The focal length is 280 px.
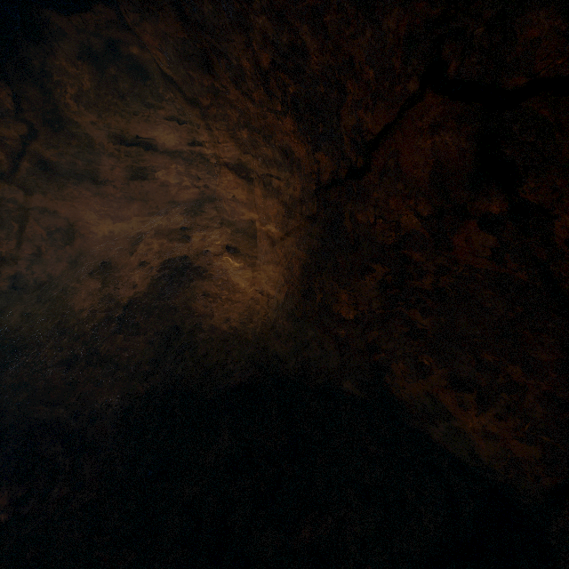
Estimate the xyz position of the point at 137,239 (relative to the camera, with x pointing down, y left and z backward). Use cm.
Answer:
(-89, 291, -563)

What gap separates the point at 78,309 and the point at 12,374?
1130 mm

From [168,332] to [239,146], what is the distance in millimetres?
2990

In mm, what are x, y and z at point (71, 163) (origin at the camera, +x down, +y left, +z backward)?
(-2163, 3795, -5070)

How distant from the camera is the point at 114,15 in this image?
12.2 ft

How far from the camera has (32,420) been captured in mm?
3174

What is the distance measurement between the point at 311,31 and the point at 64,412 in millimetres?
4399

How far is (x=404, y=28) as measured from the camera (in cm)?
148

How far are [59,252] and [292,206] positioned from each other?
4.71 meters

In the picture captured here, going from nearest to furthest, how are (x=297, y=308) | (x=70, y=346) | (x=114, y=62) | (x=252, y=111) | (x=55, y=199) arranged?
1. (x=297, y=308)
2. (x=252, y=111)
3. (x=70, y=346)
4. (x=114, y=62)
5. (x=55, y=199)

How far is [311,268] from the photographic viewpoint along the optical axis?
302 cm

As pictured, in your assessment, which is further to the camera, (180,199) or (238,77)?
(180,199)

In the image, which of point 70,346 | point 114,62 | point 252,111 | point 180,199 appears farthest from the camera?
point 180,199

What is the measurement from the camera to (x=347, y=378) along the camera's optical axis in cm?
283

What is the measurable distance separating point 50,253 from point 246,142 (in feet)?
14.0

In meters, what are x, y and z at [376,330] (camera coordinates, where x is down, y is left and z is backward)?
(0.42, -0.84, -2.59)

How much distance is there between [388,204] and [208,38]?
2850mm

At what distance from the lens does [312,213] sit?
3215 mm

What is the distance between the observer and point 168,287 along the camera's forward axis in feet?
14.7

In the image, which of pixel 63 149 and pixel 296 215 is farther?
pixel 63 149

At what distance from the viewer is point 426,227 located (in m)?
1.96

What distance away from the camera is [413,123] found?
165cm

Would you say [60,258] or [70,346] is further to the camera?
[60,258]
